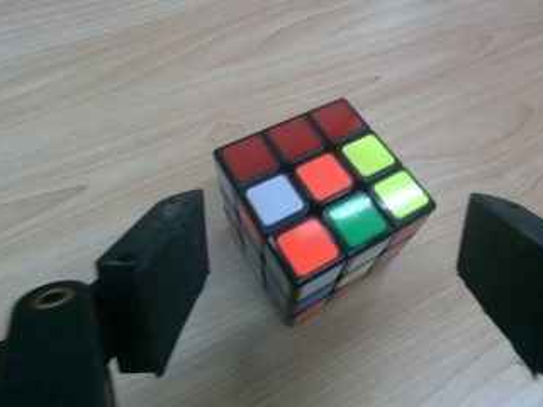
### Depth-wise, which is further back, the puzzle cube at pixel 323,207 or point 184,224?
The puzzle cube at pixel 323,207

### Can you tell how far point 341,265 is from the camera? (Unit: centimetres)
11 cm

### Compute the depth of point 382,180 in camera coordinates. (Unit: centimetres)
12 cm

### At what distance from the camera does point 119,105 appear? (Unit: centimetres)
21 cm

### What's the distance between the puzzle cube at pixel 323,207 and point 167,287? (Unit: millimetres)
58 mm

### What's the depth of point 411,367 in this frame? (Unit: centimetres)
15 cm

